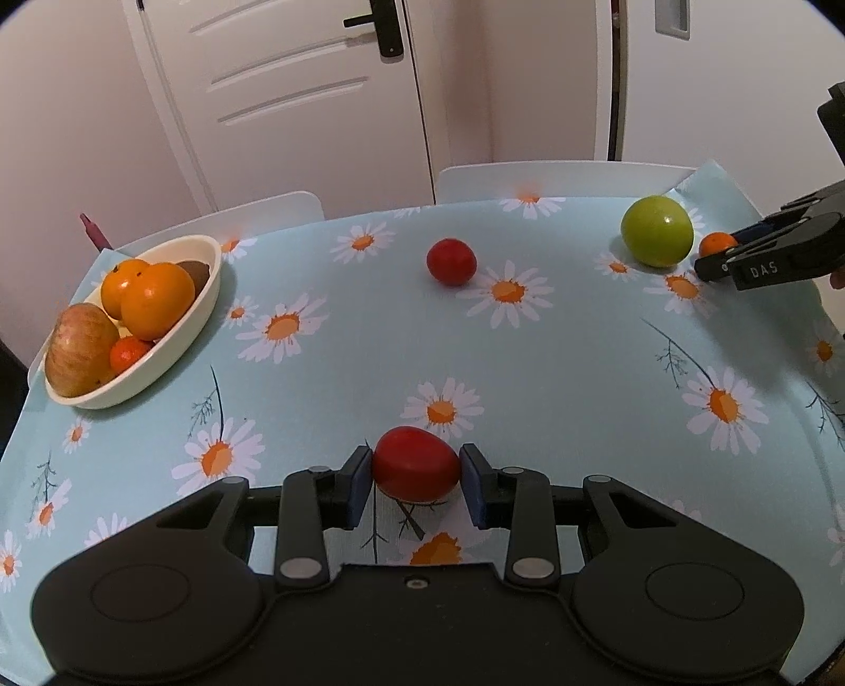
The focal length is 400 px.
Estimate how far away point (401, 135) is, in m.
1.057
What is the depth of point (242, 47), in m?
0.788
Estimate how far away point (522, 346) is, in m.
0.224
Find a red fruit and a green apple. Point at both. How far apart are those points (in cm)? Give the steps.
Red fruit: at (415, 467), depth ≈ 14.1 cm
Green apple: at (658, 234), depth ≈ 22.7 cm
Gap across the image ≈ 21.2 cm
Depth gap = 22.7 - 14.1 = 8.6 cm
Distance = √(gap across the image² + depth gap²) = √(21.2² + 8.6²) = 22.9 cm
